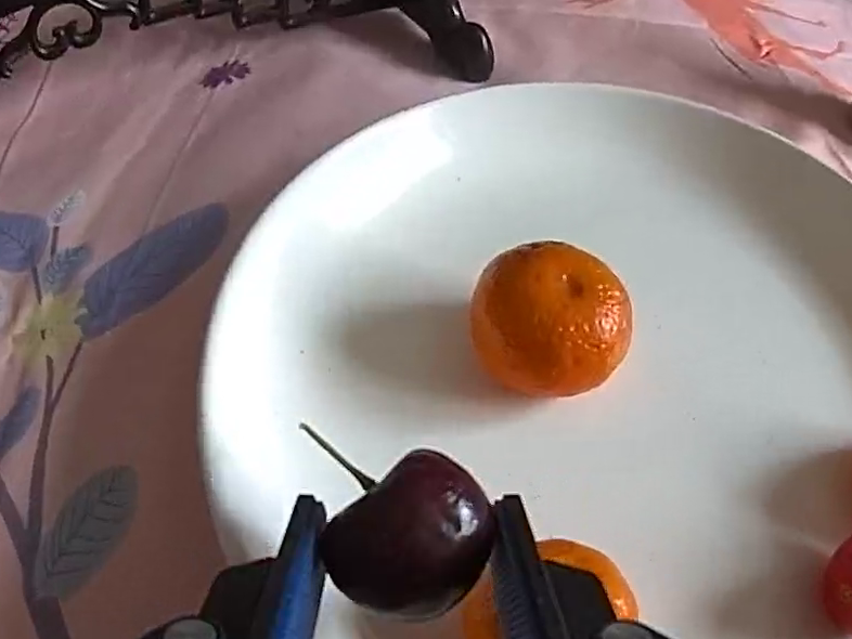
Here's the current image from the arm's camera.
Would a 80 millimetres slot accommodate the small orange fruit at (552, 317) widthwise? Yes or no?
yes
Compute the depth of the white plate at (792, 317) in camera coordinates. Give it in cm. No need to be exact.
21 centimetres
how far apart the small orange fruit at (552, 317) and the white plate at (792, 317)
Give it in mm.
111 millimetres
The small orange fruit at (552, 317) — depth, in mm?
168 millimetres
